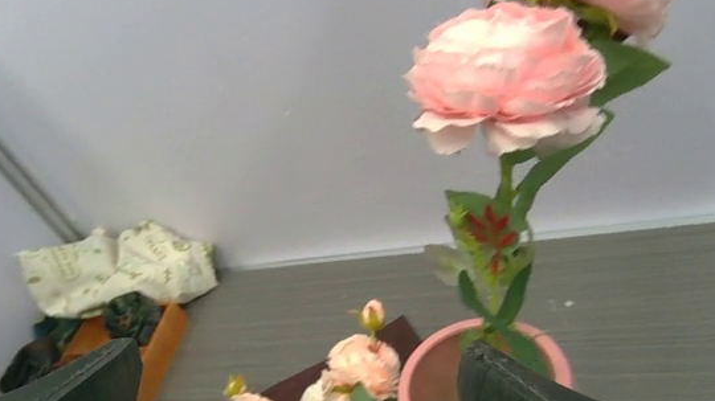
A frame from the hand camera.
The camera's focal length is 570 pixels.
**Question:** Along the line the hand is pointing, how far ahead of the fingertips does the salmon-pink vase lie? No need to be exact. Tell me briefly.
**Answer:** About 77 mm.

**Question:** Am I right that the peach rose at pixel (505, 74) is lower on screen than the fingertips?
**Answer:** No.

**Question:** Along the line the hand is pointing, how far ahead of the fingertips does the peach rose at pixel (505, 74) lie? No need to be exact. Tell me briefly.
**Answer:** The peach rose at pixel (505, 74) is 111 mm ahead.

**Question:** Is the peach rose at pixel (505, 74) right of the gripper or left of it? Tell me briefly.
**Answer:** Easy: right.

